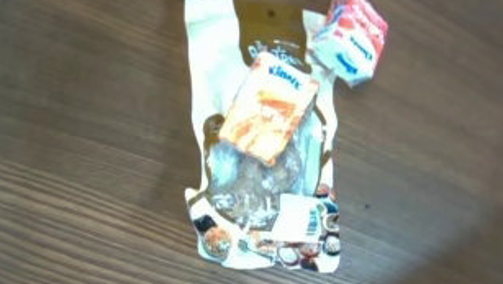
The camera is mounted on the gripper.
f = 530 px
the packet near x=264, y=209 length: 22.4 centimeters
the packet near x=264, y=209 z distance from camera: 43.4 centimeters
